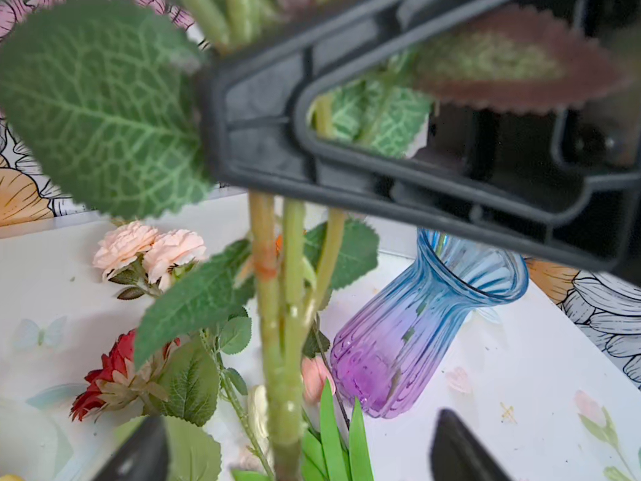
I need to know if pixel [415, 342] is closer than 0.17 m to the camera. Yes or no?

No.

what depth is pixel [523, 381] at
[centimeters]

About 59.0 cm from the camera.

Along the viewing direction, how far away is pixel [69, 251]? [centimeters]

Looks like 46.6 cm.

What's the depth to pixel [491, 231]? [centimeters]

About 8.4 cm from the camera.

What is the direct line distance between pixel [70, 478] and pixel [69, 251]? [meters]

Around 0.226 m, point to point.

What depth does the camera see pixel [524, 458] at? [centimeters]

The depth is 51.3 cm.

